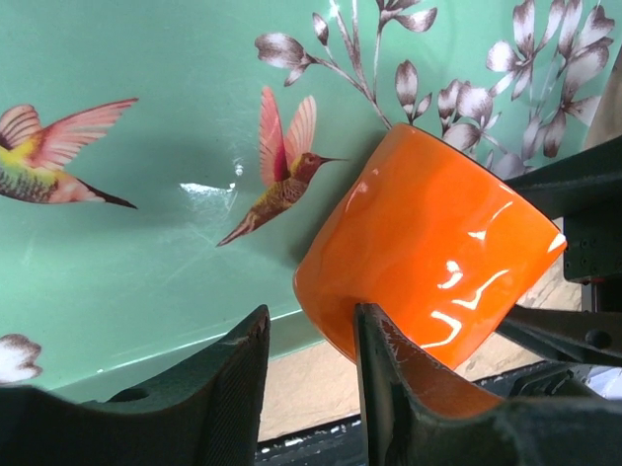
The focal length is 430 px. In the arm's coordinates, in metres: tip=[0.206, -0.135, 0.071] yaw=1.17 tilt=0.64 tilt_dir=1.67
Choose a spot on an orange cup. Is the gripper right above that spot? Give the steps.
Orange cup: pixel (433, 247)
Going straight down, the gripper lands at: (253, 238)
Offset right in the picture ≈ 0.039 m
Offset up in the picture ≈ 0.020 m, ignoring height (the point only appears below the landing spot because of the viewpoint)
Picture right, in the arm's axes = (cos(yaw), sin(yaw)) = (cos(1.17), sin(1.17)) = (0.390, 0.921)
Picture up, in the arm's axes = (-sin(yaw), cos(yaw)) = (-0.921, 0.390)
Move = offset right * picture right + offset up * picture up = 0.039 * (0.390, 0.921) + 0.020 * (-0.921, 0.390) = (-0.003, 0.044) m
Target = tip + move = (0.206, -0.135) + (-0.003, 0.044) = (0.203, -0.091) m
Distance to move = sqrt((-0.003)^2 + 0.044^2) = 0.044 m
Lined up (within 0.02 m)? 0.044 >= 0.02, so no
